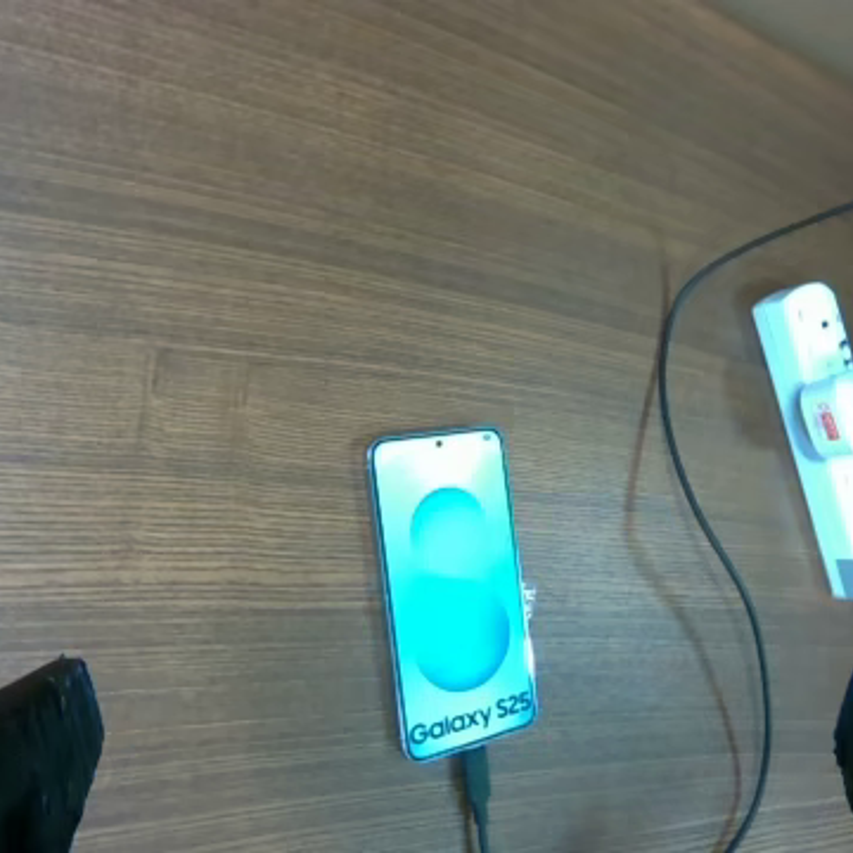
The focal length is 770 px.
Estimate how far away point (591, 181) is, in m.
0.44
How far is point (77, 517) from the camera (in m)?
0.29
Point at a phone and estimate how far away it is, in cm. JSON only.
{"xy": [441, 505], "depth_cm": 36.1}
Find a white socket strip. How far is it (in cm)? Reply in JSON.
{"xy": [799, 323], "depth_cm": 48.2}
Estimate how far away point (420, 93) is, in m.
0.39
